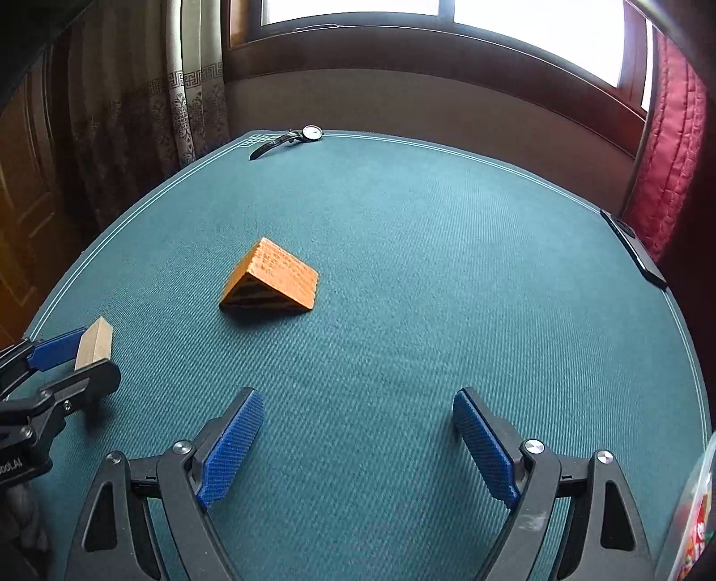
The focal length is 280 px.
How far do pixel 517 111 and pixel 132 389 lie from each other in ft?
2.241

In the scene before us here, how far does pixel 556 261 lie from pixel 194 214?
33.7cm

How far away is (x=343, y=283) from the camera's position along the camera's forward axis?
0.164 metres

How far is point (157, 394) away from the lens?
0.114m

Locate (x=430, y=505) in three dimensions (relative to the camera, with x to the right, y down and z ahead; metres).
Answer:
(0.029, 0.079, 0.091)

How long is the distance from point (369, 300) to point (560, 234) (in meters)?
0.225

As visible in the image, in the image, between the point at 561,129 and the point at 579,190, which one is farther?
the point at 579,190

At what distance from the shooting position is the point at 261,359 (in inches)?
5.17

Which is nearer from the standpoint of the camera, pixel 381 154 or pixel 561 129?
pixel 381 154

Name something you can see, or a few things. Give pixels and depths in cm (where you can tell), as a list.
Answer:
- smartphone (633, 247)
- wristwatch (286, 139): 31.3 cm
- clear plastic tub (690, 526)

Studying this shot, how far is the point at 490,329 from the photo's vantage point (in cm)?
14.7

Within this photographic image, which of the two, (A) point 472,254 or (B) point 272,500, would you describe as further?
(A) point 472,254

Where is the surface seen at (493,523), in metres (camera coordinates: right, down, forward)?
(0.058, 0.091, 0.084)

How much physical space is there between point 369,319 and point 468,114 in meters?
0.535

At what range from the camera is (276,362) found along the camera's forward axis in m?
0.131

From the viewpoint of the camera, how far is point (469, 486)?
95mm

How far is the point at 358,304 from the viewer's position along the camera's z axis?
154 mm

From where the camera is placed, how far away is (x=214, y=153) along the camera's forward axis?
1.160 ft
